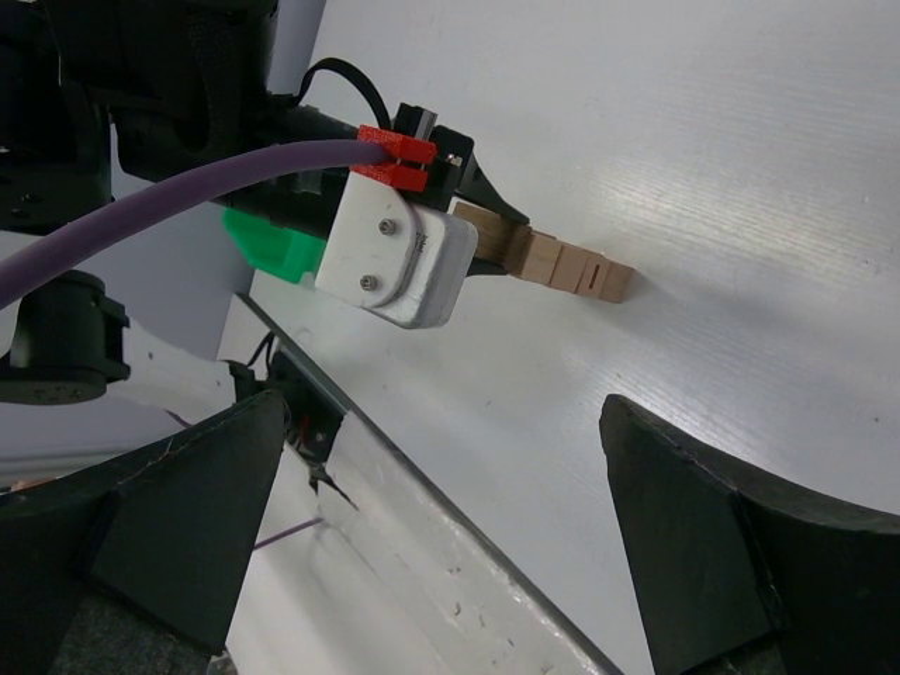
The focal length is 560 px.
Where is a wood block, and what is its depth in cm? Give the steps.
Pixel: (573, 259)
Edges: (561, 290), (577, 246)
Size in the image = sqrt((577 - 561)^2 + (290 - 246)^2) = 47 px
Actual size: about 3.1 cm
Depth = focal length * actual size / size in the image = 560 * 3.1 / 47 = 36.9 cm
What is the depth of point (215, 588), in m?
0.11
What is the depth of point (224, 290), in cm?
94.1
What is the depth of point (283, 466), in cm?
80.4
